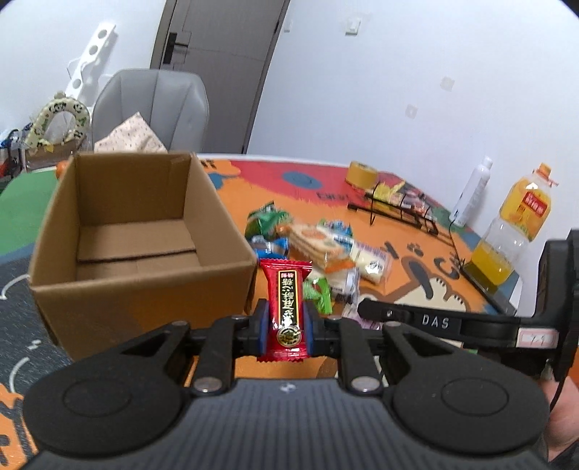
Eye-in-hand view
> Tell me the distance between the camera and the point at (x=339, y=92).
approx. 48.6 inches
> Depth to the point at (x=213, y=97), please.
approx. 69.4 inches
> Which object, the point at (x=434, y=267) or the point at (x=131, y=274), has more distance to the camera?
the point at (x=434, y=267)
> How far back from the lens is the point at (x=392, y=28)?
approx. 34.3 inches
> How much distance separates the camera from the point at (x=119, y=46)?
approx. 45.4 inches
